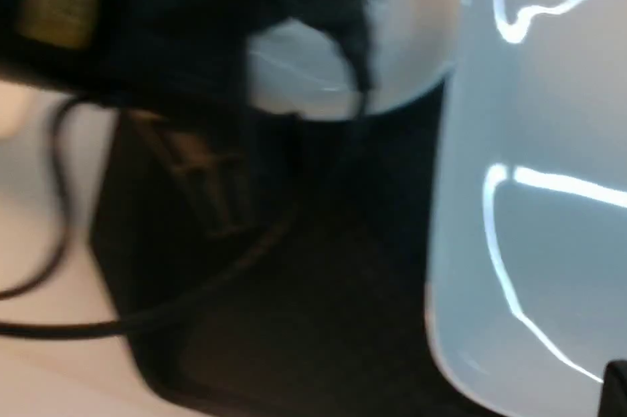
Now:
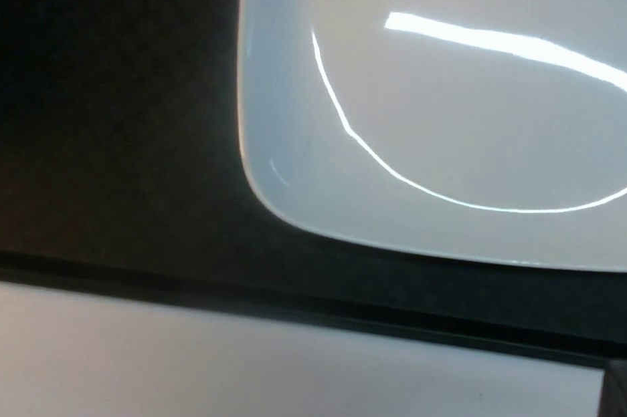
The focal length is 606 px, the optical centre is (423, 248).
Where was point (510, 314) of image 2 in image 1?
out of view
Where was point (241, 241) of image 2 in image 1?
[414, 405]
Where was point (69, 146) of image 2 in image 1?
[283, 305]
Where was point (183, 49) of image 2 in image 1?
[386, 232]
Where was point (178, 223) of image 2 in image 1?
[361, 381]
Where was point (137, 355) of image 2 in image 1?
out of view
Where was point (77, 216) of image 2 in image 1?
[278, 366]
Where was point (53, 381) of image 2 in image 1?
out of view
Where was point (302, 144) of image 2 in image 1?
[479, 321]
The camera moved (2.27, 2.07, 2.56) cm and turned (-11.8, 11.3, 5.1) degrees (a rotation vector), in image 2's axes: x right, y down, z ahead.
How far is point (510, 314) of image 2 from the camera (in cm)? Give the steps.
Match in image 1: out of view, so can't triangulate
Depth ~ 28.1 cm
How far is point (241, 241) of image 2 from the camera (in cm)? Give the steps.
Match in image 1: (414, 405)
Lens distortion: small
With the camera's turn undone = (414, 405) rotated by (11.8, -11.3, -5.1) degrees = (303, 284)
Shift in x = 303 - 241 = 62 px
Pixels from centre = 303 - 423 = -120 px
Depth = (focal length * move right - pixels from centre * move ahead) / shift = (606 * 2.27 - (-120) * 2.56) / 62 = (1375.62 - (-307.2)) / 62 = 1682.82 / 62 = 27.1 cm
